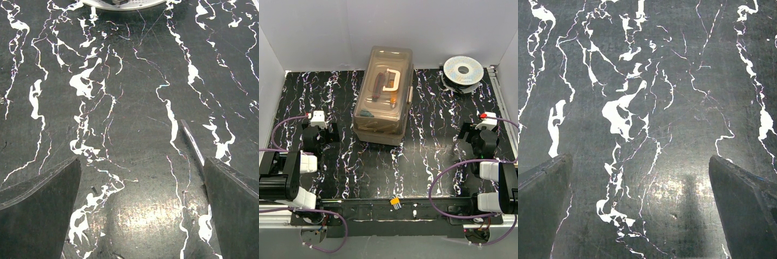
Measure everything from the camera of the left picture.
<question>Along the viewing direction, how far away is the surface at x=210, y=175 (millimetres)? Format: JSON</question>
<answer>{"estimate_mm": 130}</answer>
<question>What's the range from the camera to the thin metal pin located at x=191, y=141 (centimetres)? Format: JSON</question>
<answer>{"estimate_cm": 22.2}</answer>
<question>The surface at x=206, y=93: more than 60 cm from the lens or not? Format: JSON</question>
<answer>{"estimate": false}</answer>
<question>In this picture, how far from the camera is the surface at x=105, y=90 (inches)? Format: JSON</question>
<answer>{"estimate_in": 10.3}</answer>
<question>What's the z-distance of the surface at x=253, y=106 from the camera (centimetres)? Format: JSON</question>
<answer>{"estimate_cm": 23.5}</answer>
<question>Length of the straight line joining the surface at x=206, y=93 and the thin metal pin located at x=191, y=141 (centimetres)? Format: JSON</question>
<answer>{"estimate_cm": 6.1}</answer>
